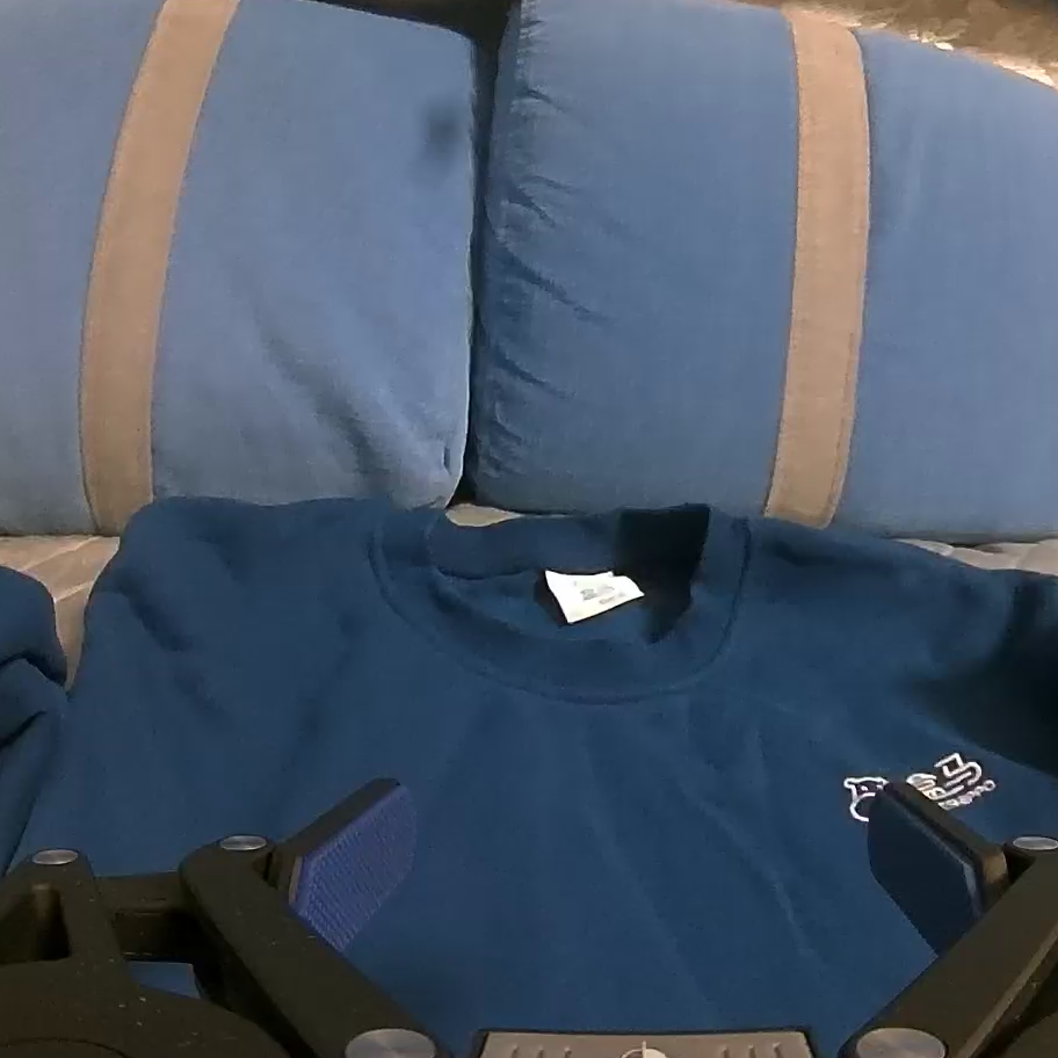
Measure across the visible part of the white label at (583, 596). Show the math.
True size ≈ 4.0 cm
Endpoints: (552, 596), (639, 597)
Size in pixels = √((639 - 552)² + (597 - 596)²) = 87 px
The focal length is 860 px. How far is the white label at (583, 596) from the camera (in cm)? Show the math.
Depth = focal length · true size / size in pixels = 860 · 4.0 / 87 = 39.5 cm
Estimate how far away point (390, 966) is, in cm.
21.1
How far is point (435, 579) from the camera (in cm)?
36.8
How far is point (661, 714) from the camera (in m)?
0.34
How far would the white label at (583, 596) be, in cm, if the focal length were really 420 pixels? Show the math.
Depth = focal length · true size / size in pixels = 420 · 4.0 / 87 = 19.3 cm
